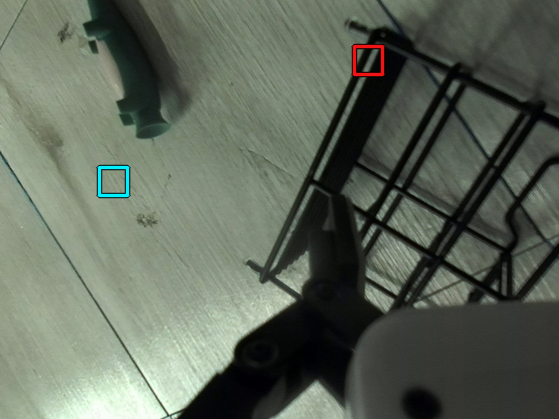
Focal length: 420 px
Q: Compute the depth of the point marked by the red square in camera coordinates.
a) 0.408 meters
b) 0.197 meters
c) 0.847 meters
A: b
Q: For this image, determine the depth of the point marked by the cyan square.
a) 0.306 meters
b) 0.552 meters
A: a
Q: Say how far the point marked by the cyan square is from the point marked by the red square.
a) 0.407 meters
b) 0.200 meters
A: b
